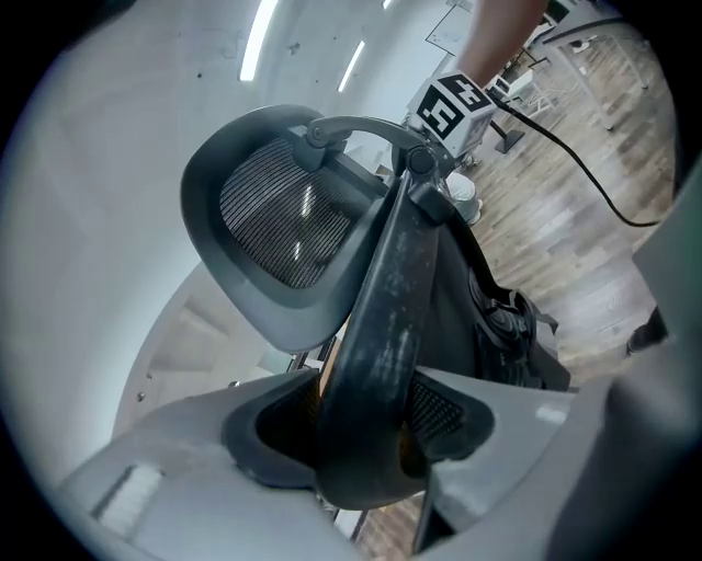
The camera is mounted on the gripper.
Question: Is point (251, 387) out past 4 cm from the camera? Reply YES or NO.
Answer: YES

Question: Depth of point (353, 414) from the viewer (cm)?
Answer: roughly 8.3 cm

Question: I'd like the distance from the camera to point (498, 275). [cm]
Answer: roughly 115.5 cm

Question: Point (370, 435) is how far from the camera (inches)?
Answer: roughly 3.2 in

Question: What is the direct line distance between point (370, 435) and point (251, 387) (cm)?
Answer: roughly 7.6 cm

